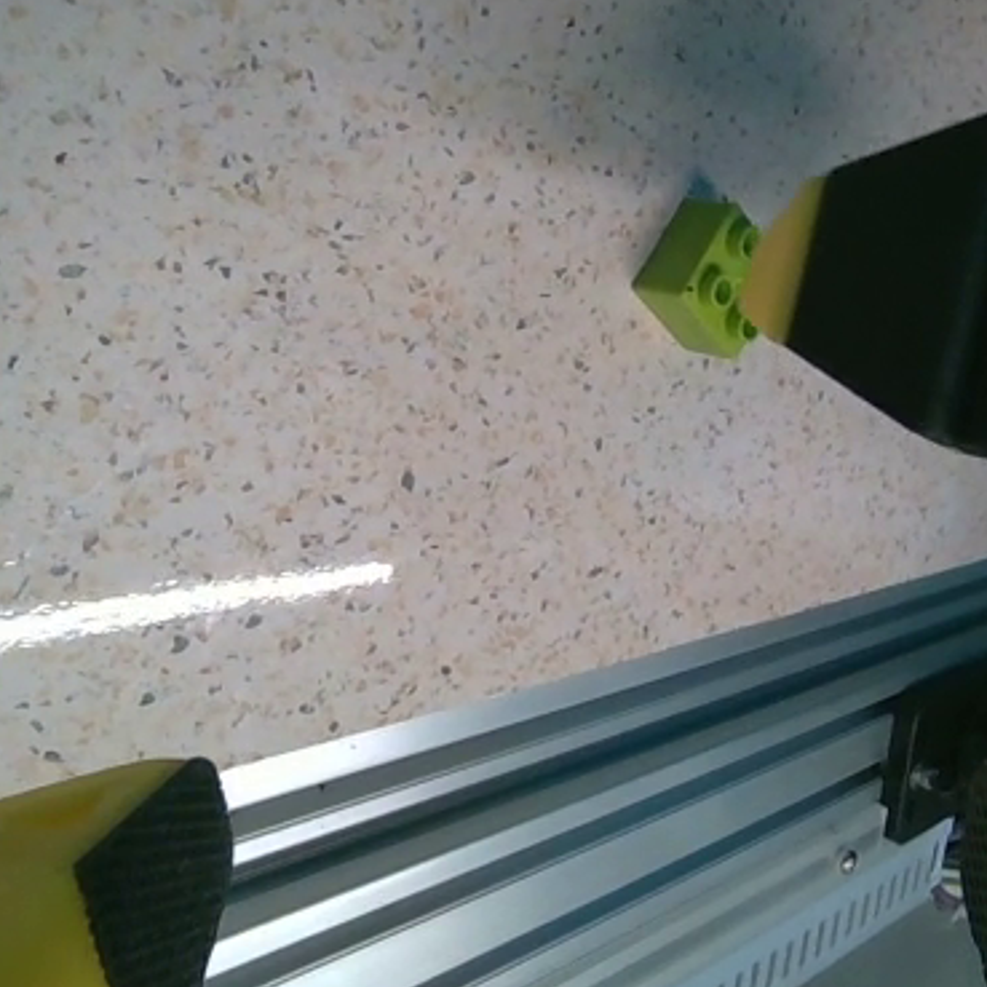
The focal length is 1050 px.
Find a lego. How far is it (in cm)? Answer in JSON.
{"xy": [691, 279], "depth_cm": 27.5}
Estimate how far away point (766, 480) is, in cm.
34.6
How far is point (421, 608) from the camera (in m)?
0.260
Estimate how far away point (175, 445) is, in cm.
21.0
